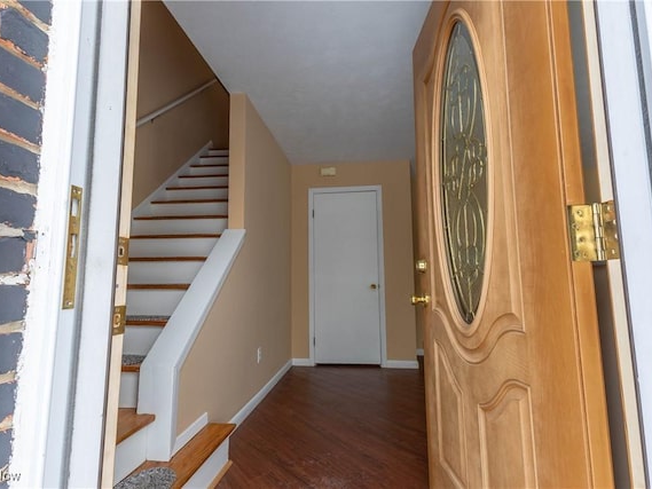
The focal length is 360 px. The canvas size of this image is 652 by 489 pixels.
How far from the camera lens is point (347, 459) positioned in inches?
77.1

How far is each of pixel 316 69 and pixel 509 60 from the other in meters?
1.73

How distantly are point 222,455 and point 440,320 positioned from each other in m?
1.37

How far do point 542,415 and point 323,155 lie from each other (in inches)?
139

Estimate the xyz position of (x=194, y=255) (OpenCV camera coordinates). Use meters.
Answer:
(-0.98, 0.09, 2.66)

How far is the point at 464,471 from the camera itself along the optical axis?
106 centimetres

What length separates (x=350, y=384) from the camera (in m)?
3.34

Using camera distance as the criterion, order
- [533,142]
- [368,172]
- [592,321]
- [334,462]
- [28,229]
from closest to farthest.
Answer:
[28,229], [592,321], [533,142], [334,462], [368,172]

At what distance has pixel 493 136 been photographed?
3.00ft

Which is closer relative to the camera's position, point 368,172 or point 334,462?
point 334,462

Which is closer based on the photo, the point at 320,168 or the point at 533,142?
the point at 533,142

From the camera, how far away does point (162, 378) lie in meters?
1.59

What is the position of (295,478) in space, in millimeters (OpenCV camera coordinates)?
(-155, 1164, 1787)

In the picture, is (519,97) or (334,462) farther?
(334,462)

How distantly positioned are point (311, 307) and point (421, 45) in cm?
313

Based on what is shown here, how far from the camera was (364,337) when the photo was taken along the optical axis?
4047 millimetres

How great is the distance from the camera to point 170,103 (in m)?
3.58

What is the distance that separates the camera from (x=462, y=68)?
44.3 inches

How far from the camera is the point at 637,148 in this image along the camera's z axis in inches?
21.5

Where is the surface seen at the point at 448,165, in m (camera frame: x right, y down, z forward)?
(0.43, -0.28, 1.26)

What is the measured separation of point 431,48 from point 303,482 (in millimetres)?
1993

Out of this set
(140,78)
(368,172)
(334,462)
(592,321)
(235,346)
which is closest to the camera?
(592,321)

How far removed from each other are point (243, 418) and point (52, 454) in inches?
85.8
